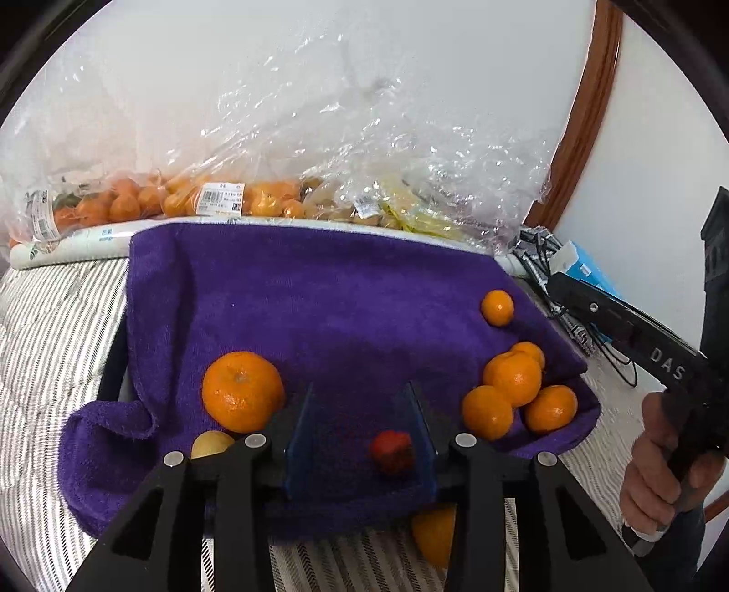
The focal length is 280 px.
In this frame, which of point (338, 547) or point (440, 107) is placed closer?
point (338, 547)

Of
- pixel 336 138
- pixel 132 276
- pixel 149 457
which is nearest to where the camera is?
pixel 149 457

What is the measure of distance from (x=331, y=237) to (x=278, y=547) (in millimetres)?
223

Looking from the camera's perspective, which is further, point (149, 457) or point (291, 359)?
point (291, 359)

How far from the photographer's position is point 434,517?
103mm

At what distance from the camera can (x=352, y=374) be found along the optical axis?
6.82 inches

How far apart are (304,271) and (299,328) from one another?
59mm

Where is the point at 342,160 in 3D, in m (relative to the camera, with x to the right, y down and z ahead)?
(-0.020, -0.181, 0.289)

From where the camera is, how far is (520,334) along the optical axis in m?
0.239

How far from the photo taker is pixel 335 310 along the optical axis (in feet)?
0.685

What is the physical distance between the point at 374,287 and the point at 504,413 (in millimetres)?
147

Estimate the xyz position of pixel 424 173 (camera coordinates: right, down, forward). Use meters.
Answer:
(0.081, -0.180, 0.314)

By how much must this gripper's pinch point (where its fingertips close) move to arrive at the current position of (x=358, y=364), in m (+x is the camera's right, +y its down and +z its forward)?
(-0.001, -0.004, 0.049)

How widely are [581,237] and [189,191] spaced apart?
0.724m

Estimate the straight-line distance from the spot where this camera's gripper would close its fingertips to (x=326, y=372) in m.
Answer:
0.043

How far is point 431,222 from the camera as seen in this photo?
289 mm

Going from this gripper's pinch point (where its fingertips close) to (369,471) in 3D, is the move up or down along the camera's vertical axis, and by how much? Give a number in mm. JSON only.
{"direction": "down", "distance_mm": 47}

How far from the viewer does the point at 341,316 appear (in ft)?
0.676

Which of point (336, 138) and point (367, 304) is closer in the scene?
point (367, 304)

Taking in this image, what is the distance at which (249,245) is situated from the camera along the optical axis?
205mm

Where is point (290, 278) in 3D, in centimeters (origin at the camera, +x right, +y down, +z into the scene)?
(-5.6, -3.0, 21.8)

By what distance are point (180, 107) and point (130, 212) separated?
0.131m

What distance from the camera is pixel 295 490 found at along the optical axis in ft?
0.227

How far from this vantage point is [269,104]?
22.8 centimetres

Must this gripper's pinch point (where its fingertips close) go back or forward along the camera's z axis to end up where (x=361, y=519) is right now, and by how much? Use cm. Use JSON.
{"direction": "back", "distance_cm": 4.3}

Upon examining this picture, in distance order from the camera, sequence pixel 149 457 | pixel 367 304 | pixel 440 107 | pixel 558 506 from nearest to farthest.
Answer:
pixel 558 506 → pixel 149 457 → pixel 367 304 → pixel 440 107

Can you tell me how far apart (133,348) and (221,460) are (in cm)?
9.8
